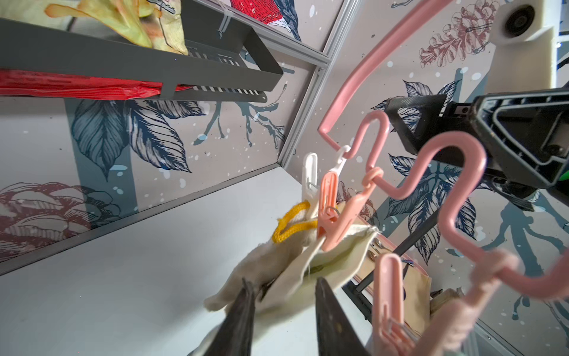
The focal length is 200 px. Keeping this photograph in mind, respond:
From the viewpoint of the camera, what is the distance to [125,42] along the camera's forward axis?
17.9cm

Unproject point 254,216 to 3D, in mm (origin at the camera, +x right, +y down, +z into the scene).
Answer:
(-86, 117, 595)

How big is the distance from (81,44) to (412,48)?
0.716 meters

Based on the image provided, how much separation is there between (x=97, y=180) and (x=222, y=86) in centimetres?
32.7

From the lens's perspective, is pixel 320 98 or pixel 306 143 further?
pixel 306 143

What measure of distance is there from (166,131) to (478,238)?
898 millimetres

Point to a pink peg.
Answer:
(340, 219)

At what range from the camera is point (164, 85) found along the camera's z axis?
0.731ft

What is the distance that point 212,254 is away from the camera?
0.457 metres

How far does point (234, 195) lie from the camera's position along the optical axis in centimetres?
62.7

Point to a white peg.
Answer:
[310, 178]

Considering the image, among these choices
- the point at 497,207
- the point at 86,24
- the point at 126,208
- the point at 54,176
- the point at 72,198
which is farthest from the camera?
the point at 497,207

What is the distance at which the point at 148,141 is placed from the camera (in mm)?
435

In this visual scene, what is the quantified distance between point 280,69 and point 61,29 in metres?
0.276

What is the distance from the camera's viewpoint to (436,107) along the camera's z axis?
0.709ft

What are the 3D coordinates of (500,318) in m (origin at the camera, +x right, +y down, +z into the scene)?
(0.656, 0.408, 0.602)

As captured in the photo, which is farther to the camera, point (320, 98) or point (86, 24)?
point (320, 98)

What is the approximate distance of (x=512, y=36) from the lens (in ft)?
0.577

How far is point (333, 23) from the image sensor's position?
25.76 inches
